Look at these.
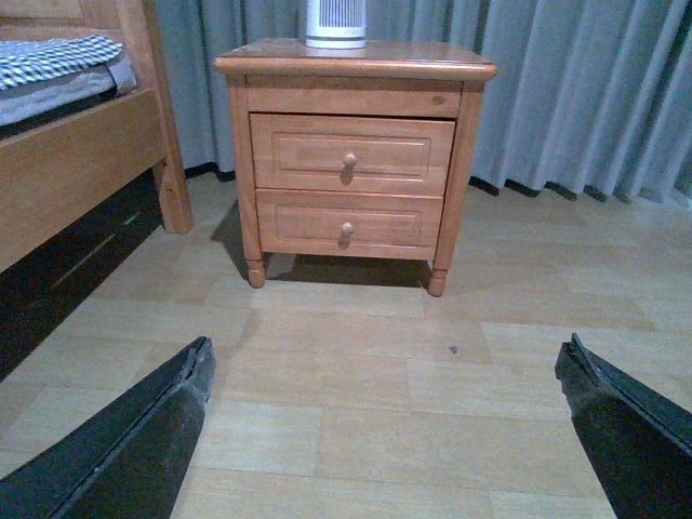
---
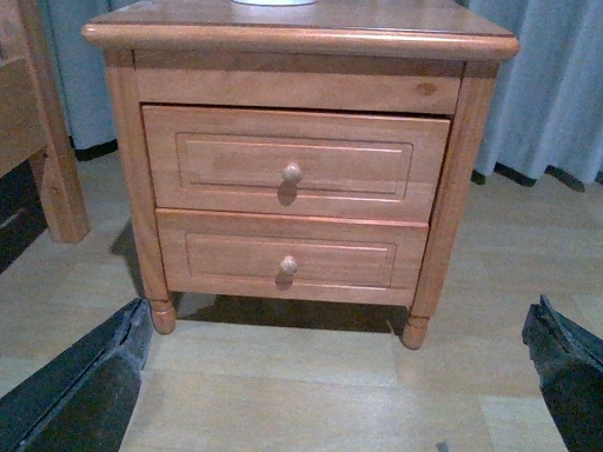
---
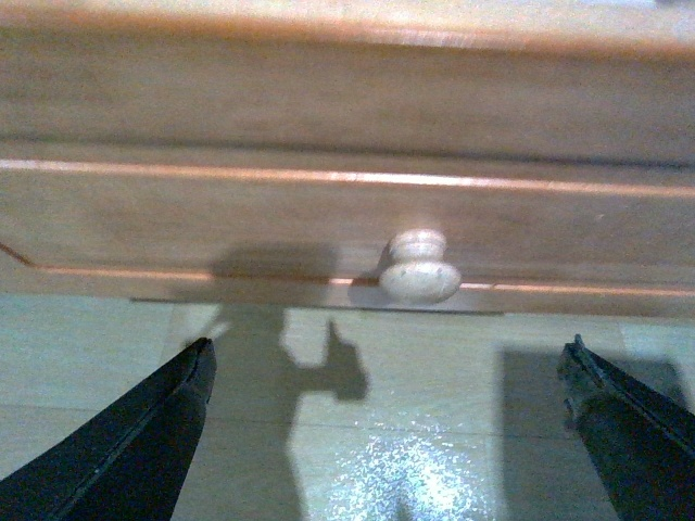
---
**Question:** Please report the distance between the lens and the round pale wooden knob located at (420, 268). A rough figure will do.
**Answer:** 12 centimeters

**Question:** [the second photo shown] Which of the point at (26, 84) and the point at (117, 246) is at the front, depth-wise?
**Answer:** the point at (26, 84)

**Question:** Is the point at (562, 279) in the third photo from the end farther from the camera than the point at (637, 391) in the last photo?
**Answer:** yes

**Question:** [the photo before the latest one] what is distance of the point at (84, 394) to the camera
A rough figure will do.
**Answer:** 7 centimeters

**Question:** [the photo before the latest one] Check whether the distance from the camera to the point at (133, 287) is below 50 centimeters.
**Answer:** no

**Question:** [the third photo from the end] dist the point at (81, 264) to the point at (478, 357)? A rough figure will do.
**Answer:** 93 centimeters

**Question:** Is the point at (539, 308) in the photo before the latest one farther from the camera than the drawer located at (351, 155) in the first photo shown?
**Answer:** no

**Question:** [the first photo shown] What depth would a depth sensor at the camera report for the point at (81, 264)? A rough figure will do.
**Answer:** 103 centimeters

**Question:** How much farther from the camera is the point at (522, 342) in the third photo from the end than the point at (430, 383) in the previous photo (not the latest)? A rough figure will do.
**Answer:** 15 centimeters

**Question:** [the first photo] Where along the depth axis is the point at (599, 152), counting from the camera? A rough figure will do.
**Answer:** 134 centimeters

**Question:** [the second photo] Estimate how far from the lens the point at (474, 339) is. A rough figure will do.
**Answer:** 77 centimeters

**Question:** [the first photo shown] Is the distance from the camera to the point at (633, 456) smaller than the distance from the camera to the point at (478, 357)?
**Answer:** yes

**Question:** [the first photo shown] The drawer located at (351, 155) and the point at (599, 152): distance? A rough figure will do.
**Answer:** 96 centimeters

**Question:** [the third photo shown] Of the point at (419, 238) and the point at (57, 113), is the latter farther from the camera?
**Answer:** no

